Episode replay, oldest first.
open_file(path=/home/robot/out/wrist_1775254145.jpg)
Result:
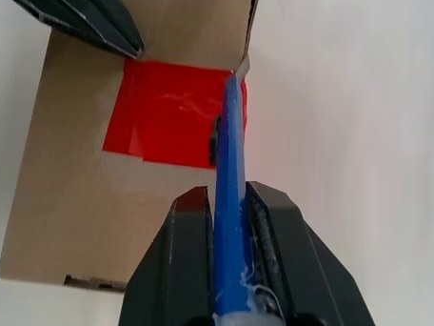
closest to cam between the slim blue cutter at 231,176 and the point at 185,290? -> The point at 185,290
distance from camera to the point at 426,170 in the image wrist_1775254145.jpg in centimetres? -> 21.3 cm
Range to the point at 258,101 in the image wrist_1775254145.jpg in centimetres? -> 22.1 cm
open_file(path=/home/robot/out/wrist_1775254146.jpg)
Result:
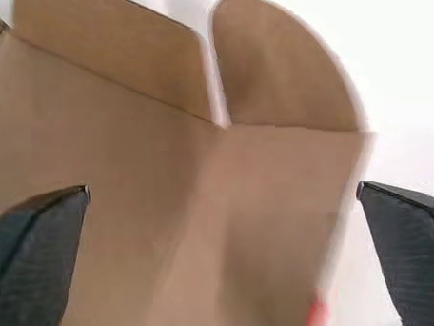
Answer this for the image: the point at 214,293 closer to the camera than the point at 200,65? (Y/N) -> Y
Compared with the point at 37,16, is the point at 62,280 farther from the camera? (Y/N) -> N
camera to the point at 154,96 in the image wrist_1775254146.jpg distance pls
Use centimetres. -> 17.2 cm
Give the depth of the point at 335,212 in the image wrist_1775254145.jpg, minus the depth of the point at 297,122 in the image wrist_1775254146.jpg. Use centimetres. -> 5.1 cm
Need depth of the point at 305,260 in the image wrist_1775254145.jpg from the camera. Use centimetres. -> 6.5 cm
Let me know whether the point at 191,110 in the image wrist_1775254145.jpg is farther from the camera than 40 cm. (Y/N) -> N
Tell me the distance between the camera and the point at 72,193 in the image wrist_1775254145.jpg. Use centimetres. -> 15.3 cm
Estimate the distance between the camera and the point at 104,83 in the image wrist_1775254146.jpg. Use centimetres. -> 16.3 cm
